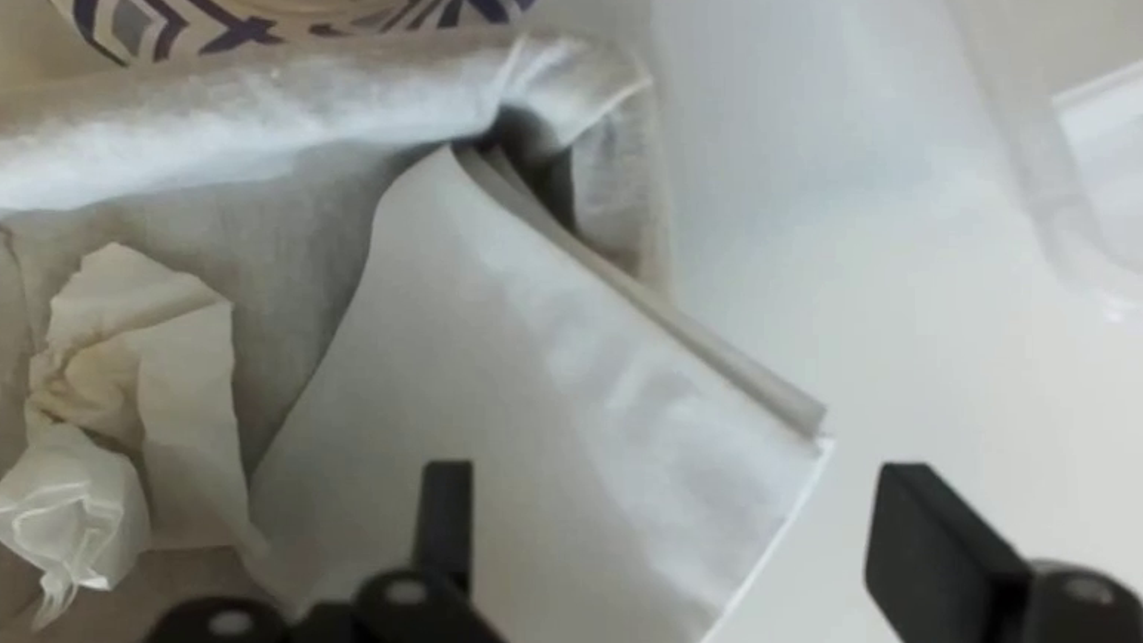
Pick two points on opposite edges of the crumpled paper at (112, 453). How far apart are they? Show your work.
Real span ~ 7.6 cm
Endpoints: (87, 257), (128, 568)
Span in the image = sqrt((128 - 87)**2 + (568 - 257)**2) = 314 px
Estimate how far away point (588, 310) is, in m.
0.194
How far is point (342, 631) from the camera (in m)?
0.120
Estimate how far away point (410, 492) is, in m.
0.237
